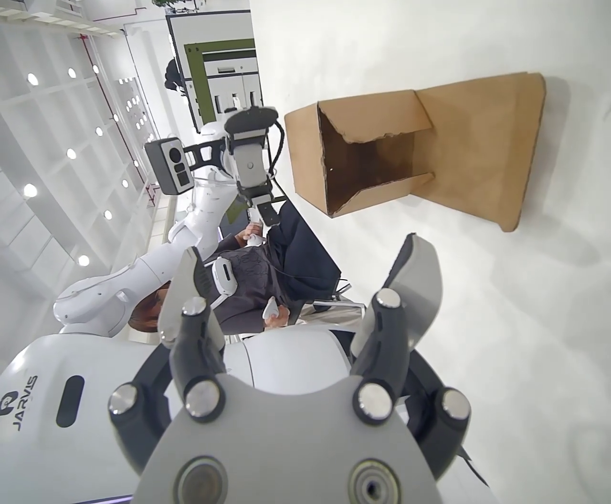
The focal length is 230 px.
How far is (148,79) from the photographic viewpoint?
5547mm

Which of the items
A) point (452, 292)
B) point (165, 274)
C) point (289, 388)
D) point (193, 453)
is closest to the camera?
point (193, 453)

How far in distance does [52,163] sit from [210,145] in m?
6.498

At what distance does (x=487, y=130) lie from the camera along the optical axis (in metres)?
0.121

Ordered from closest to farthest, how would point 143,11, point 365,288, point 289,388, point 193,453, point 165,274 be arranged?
1. point 193,453
2. point 365,288
3. point 289,388
4. point 165,274
5. point 143,11

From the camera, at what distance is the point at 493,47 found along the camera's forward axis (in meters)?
0.107

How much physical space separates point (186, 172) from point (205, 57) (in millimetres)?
826

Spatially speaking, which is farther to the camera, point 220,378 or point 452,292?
point 452,292

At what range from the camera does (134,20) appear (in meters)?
4.893

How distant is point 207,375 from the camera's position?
0.204 ft

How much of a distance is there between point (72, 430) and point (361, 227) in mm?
468

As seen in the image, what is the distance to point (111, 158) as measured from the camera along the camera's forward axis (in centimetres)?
609.9

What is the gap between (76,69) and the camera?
500.4cm

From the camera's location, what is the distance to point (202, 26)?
1266 mm

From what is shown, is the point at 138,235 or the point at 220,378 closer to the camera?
the point at 220,378

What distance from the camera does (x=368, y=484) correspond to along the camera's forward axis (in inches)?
1.74

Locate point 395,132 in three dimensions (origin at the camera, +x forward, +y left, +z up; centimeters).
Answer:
(15.0, -6.6, 7.3)

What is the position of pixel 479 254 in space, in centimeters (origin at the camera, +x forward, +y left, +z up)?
(15.2, -12.8, -0.9)

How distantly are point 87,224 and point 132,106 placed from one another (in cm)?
356.5

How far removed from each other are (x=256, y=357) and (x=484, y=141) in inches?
17.71

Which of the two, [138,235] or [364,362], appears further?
[138,235]

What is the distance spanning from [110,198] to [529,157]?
7731mm

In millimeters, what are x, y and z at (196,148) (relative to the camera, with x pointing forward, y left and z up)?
(333, 148, 137)
